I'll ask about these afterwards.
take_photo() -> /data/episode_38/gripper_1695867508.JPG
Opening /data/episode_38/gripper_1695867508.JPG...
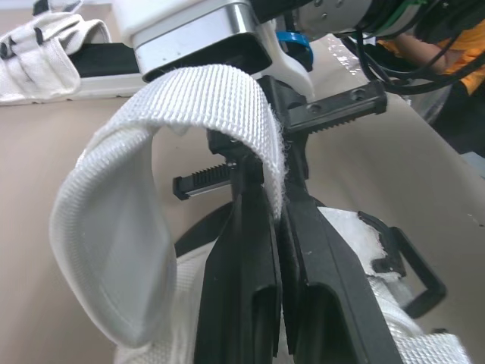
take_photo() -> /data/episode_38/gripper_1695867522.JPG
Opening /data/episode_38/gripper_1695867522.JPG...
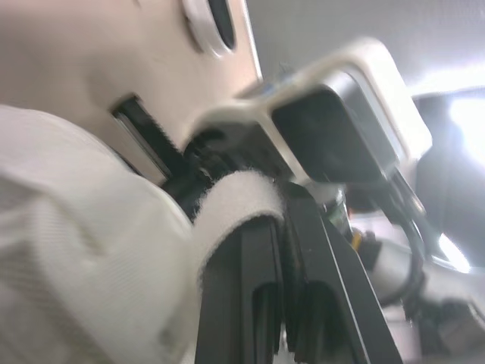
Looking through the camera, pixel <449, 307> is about 10.1 inches away.
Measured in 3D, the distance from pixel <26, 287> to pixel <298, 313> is 2.3 inches.
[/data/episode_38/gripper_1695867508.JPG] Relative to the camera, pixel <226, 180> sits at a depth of 6.6 inches.
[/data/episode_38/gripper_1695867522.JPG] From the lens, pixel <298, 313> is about 2.4 inches away.
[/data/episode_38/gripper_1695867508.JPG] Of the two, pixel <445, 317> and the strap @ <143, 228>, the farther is pixel <445, 317>.
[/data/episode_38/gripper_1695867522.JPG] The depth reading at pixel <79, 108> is 5.4 inches.
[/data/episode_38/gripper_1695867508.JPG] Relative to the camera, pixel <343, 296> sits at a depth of 2.2 inches.
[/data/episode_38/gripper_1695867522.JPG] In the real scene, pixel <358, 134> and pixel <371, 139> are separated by 0.2 inches, point to point.
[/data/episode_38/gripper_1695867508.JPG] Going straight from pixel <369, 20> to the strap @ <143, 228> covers 7.9 inches.
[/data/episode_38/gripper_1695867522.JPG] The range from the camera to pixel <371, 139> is 4.1 inches.
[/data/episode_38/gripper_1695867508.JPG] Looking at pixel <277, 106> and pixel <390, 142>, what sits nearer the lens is pixel <277, 106>.
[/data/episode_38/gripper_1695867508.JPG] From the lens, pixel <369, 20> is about 7.7 inches away.
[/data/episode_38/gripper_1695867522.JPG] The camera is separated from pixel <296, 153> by 4.9 inches.
